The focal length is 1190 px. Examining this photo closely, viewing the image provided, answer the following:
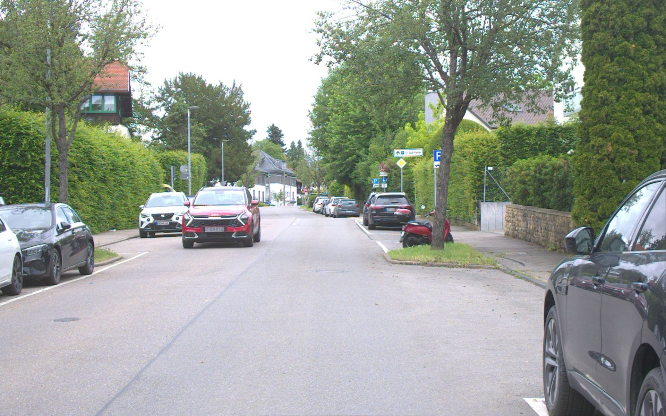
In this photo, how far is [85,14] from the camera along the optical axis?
88.5 ft

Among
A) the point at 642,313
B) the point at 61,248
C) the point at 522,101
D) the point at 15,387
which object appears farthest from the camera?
the point at 522,101

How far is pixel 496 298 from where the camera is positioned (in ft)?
58.0

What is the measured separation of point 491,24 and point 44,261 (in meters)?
14.0

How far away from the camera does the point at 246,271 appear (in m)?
22.9

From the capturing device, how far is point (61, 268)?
20.3 m

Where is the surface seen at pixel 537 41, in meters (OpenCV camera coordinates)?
(4.52, -3.53, 25.95)

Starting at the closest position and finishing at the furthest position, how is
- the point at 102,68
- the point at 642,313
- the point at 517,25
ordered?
the point at 642,313, the point at 517,25, the point at 102,68

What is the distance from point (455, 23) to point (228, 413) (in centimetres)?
1816

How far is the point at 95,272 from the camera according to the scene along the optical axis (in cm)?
2314

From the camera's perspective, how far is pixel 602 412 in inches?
277

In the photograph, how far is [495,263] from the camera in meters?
24.8

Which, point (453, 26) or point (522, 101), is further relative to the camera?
point (522, 101)

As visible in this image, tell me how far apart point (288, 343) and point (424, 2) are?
13.9 meters

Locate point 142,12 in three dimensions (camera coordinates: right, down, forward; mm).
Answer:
(-4291, -4343, 27113)

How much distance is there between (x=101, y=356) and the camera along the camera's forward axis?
1127cm

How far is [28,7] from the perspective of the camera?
26.8 metres

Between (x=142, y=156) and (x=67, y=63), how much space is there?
26.9 metres

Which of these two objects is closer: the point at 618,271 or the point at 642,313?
the point at 642,313

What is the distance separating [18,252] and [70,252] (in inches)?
116

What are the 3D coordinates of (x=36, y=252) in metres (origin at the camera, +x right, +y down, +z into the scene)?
(-4.92, 0.81, 19.88)

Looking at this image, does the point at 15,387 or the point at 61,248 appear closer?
the point at 15,387

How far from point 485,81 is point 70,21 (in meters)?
9.42
